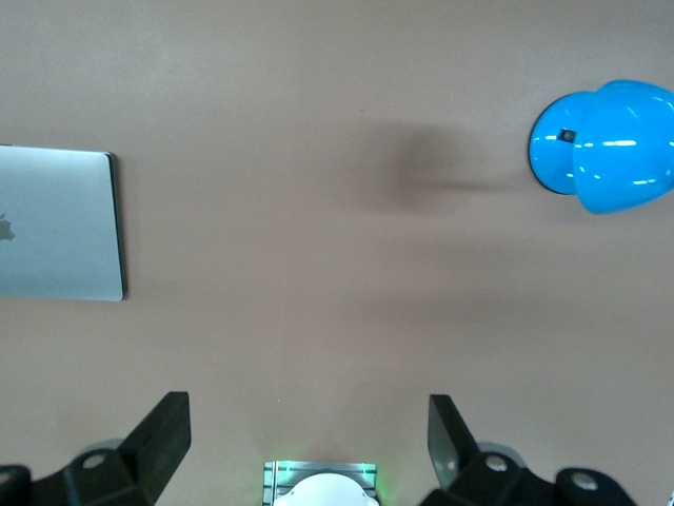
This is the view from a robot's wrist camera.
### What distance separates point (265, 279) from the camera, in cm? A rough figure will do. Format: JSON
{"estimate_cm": 60}

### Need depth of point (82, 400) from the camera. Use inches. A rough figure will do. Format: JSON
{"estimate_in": 25}

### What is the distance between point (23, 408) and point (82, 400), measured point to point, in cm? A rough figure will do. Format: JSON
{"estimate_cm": 9}

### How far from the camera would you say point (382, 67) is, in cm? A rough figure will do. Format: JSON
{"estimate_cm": 53}

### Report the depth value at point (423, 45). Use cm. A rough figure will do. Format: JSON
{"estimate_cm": 53}

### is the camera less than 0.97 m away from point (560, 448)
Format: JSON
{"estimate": true}

